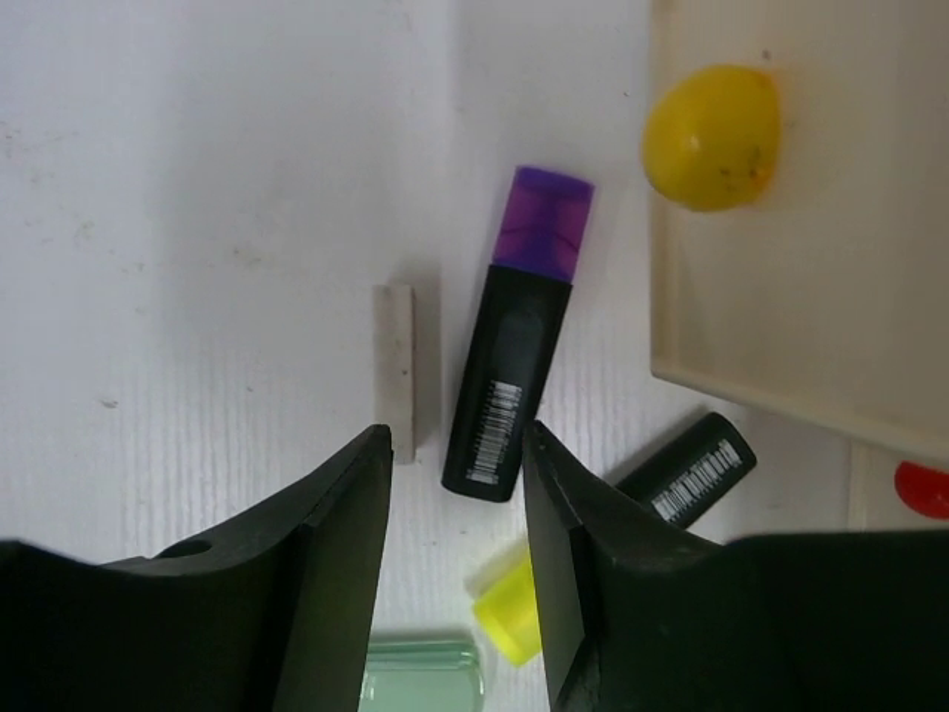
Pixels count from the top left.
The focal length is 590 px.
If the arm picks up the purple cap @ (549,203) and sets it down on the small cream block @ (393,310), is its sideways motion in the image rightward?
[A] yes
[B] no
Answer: B
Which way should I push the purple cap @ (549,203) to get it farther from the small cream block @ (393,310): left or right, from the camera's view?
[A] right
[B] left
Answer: A
